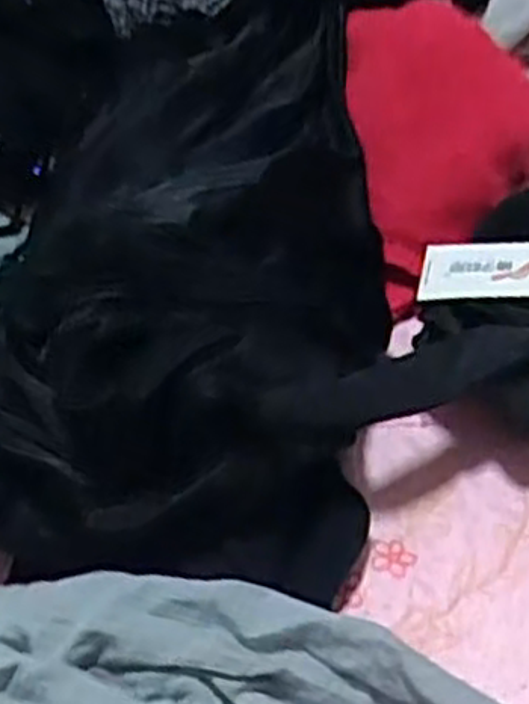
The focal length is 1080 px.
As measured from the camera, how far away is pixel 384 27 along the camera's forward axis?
2.572 feet

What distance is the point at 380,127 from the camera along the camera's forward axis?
75.1 centimetres

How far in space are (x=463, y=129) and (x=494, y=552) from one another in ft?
1.014

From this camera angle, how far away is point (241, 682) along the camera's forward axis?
537 mm

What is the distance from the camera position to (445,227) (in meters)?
0.725

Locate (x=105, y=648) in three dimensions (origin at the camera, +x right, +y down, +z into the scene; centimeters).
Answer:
(-8.0, 15.0, 54.2)

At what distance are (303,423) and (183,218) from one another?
0.465ft

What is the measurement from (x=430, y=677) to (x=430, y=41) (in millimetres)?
455

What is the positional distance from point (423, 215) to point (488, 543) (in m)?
0.240

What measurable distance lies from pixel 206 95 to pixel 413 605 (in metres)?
0.391

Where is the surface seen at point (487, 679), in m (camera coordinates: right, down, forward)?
(0.116, 0.171, 0.548)

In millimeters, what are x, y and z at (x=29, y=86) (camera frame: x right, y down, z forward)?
(-173, -196, 826)

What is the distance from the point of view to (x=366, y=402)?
1.960ft

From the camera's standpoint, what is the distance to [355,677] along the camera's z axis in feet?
1.747

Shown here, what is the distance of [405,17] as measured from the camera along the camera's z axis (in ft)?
2.547

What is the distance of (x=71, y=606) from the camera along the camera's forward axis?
1.855ft

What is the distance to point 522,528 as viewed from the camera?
2.010 ft

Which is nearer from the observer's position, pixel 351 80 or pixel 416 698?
pixel 416 698

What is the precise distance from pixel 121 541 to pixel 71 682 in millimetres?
79
